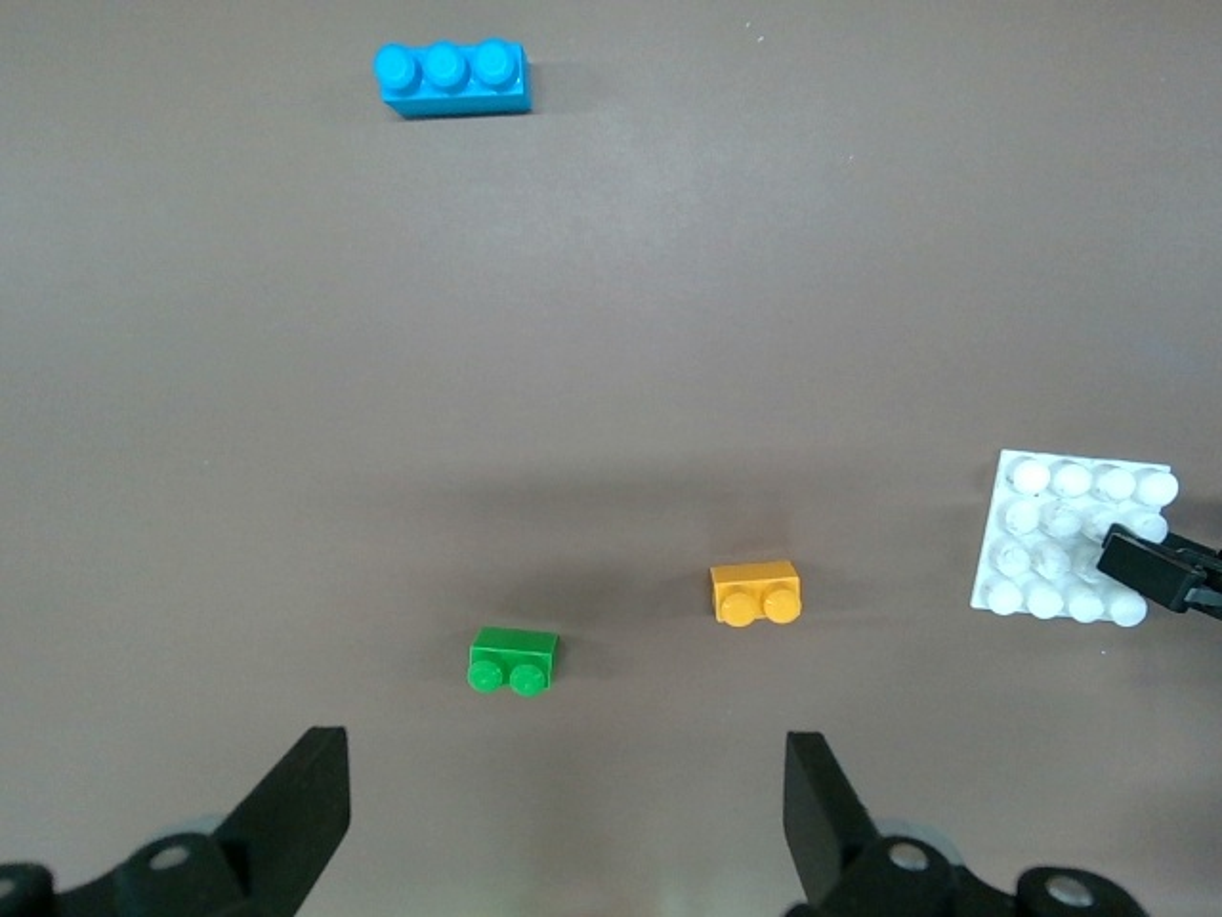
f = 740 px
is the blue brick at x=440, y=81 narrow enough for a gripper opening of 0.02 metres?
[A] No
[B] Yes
A

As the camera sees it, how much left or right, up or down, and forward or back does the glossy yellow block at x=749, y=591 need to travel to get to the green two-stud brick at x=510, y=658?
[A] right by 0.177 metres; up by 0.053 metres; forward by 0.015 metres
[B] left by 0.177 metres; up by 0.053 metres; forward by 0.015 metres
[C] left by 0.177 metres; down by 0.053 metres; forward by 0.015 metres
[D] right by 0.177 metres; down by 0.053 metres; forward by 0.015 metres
C

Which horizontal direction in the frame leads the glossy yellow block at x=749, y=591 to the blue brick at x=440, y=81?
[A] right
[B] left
B

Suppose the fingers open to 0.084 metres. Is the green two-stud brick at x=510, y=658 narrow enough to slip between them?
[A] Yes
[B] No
A

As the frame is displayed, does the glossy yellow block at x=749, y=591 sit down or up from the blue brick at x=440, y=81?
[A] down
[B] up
A

